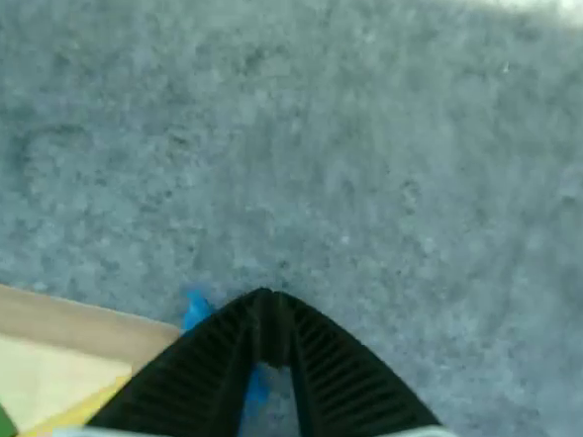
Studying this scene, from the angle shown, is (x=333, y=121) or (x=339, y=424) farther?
(x=333, y=121)

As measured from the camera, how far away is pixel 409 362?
12.1 cm

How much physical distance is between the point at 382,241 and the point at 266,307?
1.36 inches

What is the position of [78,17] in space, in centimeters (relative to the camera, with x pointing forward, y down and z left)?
(11.0, -4.9, 5.2)

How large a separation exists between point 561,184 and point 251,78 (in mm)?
83

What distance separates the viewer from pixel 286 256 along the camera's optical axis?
0.386 feet

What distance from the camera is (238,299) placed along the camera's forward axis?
0.113 metres

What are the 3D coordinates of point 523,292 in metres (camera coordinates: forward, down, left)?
(0.117, 0.019, -0.061)

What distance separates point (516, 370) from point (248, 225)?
8.2 centimetres

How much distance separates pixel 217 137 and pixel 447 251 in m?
0.066

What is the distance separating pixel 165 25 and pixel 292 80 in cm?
3.3

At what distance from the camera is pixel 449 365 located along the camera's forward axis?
4.76 inches

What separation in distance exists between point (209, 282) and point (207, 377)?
32 mm

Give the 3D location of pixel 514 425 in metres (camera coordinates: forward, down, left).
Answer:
(0.123, 0.058, -0.062)

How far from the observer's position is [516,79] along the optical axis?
109 millimetres

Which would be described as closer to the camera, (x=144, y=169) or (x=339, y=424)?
(x=339, y=424)

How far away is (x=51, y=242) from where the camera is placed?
119mm

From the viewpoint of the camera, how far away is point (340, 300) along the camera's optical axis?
11.9 cm

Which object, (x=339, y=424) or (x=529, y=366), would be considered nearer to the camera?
(x=339, y=424)

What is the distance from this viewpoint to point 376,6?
0.354 feet

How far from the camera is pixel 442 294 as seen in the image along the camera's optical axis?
11.8 cm
